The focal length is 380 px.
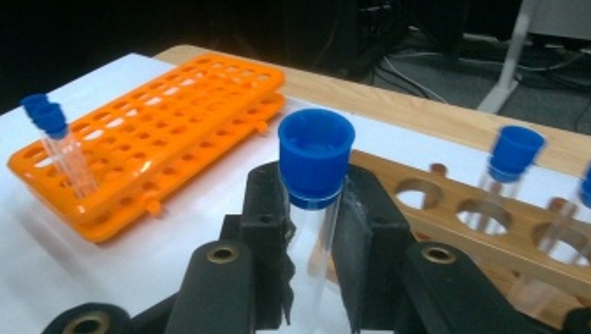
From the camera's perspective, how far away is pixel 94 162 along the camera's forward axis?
0.981 ft

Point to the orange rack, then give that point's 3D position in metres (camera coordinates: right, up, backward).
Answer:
(162, 127), at (-0.120, 0.036, -0.339)

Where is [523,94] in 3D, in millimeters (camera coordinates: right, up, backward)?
(910, 292, -1594)

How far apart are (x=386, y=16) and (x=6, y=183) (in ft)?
5.950

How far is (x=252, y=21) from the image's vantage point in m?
1.580

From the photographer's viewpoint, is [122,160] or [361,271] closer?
[361,271]

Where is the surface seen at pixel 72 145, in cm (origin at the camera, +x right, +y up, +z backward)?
(-14.6, 1.5, -24.2)

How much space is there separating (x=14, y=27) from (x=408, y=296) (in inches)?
48.00

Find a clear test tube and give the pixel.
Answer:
(308, 236)

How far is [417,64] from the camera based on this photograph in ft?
6.243

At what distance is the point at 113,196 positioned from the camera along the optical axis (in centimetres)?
26.8

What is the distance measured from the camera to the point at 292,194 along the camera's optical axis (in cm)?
8.0

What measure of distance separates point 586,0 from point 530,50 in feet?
1.818

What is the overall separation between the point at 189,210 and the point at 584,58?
2.024 m

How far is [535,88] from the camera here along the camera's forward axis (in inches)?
63.64

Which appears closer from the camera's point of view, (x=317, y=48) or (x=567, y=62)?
(x=317, y=48)

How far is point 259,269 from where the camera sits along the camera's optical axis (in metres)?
0.076

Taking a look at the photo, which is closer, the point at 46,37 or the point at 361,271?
the point at 361,271

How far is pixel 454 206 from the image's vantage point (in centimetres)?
18.1
